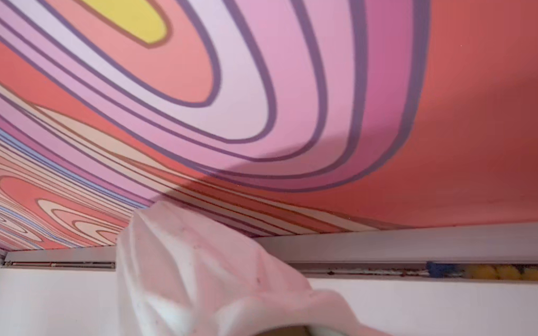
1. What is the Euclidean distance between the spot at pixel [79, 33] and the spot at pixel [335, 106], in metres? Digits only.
0.134
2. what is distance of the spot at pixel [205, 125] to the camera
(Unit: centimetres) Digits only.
21.6
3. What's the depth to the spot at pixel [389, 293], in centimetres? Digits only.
24.2
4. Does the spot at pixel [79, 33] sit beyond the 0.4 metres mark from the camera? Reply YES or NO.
NO
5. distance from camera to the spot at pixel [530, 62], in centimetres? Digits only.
16.2
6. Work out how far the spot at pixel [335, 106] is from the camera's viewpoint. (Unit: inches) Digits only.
7.5
